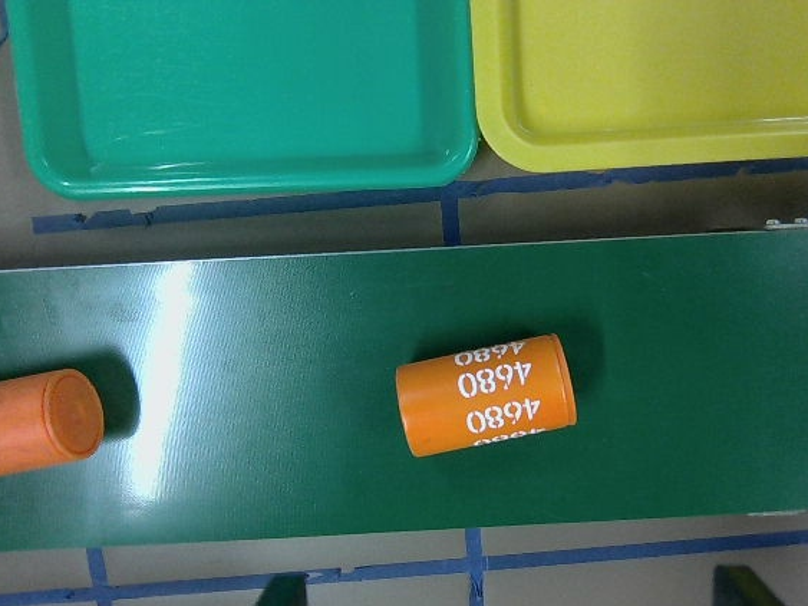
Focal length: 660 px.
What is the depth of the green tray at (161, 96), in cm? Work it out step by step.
True size ≈ 25.0 cm
Edge pixels: (19, 99), (472, 99)
Apparent size = 472 - 19 = 453 px
Distance = focal length * true size / apparent size = 660 * 25.0 / 453 = 36.4 cm
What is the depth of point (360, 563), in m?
0.435
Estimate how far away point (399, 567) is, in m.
0.436
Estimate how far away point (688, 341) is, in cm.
34.2
